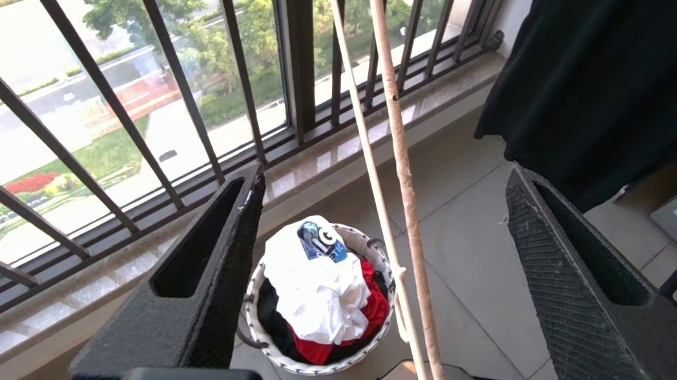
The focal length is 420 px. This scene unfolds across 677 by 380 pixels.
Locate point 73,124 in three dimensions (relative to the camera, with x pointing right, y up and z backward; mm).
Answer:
(-492, 123, -800)

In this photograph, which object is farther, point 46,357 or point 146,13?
point 46,357

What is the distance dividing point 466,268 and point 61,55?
1.220m

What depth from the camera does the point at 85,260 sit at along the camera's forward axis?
1049 mm

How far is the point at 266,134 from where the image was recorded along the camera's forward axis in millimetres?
1239

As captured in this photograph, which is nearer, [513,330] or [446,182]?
[513,330]

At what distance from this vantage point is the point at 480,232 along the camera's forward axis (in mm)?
1456

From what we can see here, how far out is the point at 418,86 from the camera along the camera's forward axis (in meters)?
1.359

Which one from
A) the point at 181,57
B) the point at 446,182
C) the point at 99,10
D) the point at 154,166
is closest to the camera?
the point at 99,10

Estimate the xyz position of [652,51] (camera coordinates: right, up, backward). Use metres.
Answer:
(0.492, 0.217, -0.645)

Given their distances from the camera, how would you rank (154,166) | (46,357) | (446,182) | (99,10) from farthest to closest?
(446,182) → (46,357) → (154,166) → (99,10)

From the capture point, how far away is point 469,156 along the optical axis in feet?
5.221

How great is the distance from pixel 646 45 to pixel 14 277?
1315mm

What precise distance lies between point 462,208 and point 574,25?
0.856m

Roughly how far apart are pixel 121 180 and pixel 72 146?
17.8cm

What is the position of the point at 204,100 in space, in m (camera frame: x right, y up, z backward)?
(-0.300, 0.201, -0.961)

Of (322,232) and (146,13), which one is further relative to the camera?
(322,232)

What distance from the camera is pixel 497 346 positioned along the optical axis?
1.291m

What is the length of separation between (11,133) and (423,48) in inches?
43.54

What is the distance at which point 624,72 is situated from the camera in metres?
0.695

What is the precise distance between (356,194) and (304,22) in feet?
2.301

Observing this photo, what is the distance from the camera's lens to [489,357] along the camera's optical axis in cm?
127.3

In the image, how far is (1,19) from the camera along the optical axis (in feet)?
1.950
